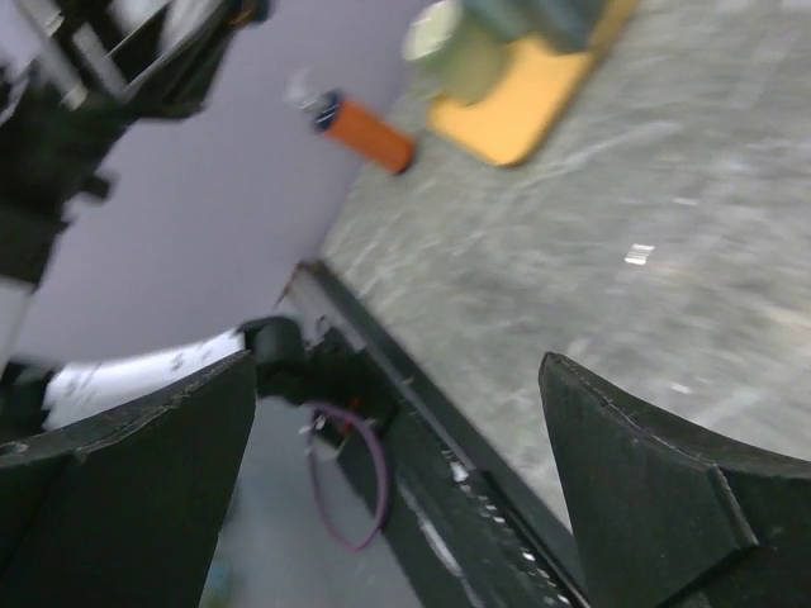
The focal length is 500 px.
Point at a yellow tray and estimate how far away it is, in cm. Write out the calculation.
Position in the image: (502, 127)
Edge pixels: (457, 144), (622, 26)
Size in the image = sqrt((622 - 457)^2 + (144 - 26)^2) = 203 px
Real size ≈ 20.9 cm
Distance = focal length * real size / size in the image = 500 * 20.9 / 203 = 51.5 cm
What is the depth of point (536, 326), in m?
0.45
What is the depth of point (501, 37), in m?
0.58
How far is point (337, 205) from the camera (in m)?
0.83
